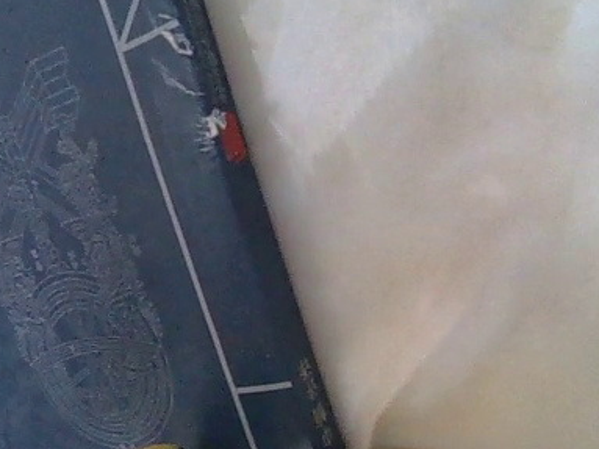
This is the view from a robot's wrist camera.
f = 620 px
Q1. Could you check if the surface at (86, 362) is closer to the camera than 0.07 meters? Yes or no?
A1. No

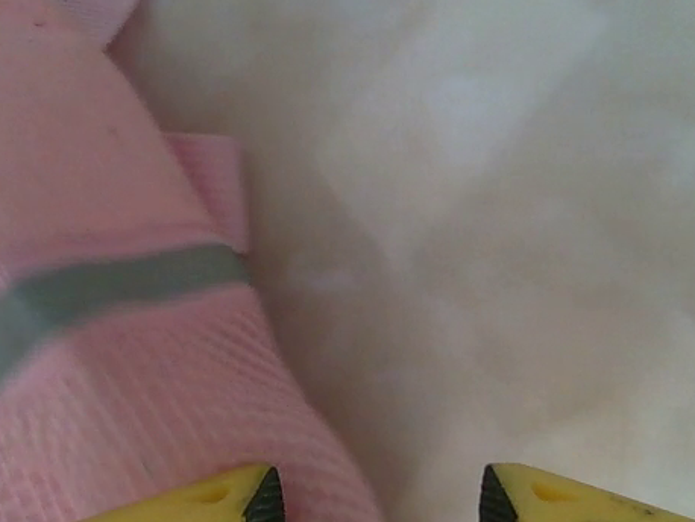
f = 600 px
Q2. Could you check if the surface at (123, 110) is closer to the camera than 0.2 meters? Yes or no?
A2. Yes

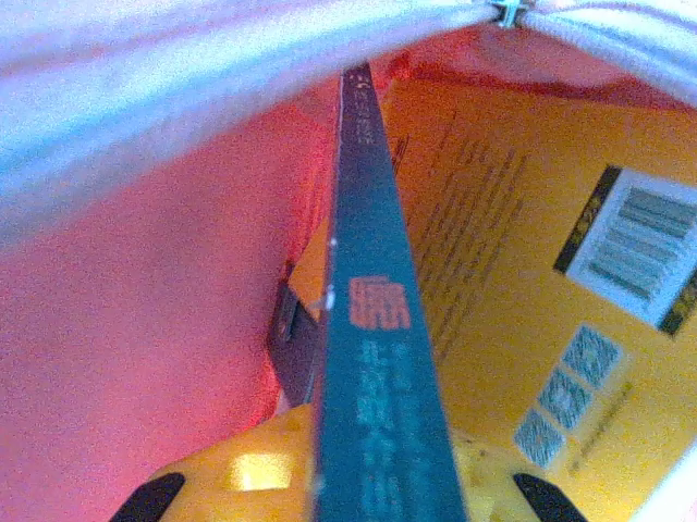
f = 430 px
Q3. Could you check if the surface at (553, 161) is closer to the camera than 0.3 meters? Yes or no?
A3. Yes

